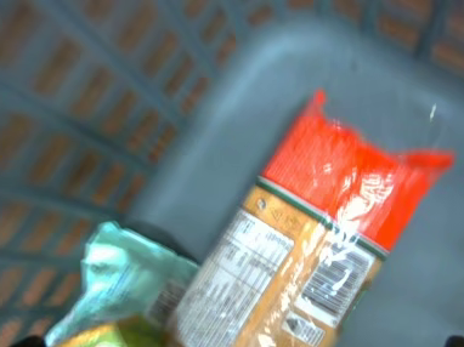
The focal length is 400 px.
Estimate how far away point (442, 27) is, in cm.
20.1
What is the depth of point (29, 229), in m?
0.195
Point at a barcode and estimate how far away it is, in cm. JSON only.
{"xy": [339, 274], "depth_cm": 20.8}
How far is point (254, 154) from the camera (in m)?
0.256
